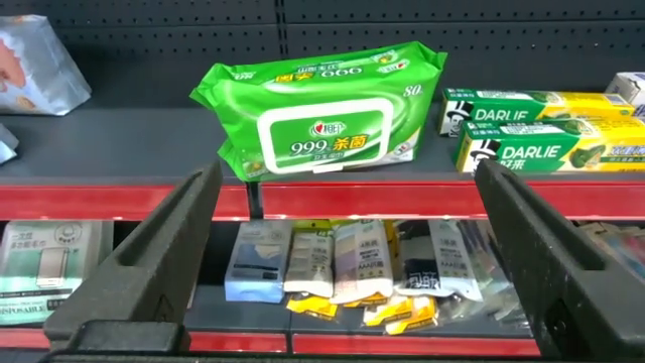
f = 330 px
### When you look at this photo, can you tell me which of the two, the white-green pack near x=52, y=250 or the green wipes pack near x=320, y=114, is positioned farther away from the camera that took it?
white-green pack

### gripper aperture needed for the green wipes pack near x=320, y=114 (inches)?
4.3

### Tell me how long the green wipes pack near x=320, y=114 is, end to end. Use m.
0.189

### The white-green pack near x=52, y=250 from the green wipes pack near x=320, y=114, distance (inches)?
27.5

